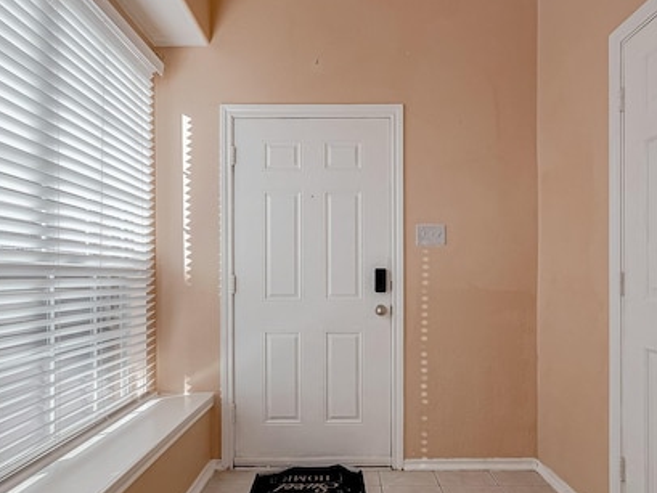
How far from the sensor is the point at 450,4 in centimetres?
279

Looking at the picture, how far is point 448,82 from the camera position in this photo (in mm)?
2752

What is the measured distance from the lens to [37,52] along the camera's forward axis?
5.44 feet

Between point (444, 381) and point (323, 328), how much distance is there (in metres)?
0.77

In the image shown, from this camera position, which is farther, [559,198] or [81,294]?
[559,198]

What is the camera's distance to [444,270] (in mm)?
2690

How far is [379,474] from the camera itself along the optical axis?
8.38 ft

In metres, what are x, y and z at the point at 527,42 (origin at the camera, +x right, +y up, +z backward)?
(1.16, 1.18, -2.76)

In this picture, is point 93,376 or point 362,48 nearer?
point 93,376

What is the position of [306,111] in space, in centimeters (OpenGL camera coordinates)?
(-13, 77, -274)

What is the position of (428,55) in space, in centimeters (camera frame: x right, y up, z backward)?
(58, 110, -277)

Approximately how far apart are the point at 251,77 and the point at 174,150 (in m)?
0.61

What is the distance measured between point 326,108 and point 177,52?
922 millimetres

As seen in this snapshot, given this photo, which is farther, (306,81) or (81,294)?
(306,81)

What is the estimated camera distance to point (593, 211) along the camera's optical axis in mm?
2128

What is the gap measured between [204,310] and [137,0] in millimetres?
1616

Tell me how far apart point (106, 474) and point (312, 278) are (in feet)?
4.79

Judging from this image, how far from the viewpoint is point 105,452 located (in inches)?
68.4

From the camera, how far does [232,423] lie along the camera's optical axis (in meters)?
2.66

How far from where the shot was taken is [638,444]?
1.76 meters

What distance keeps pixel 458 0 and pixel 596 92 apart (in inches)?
42.6
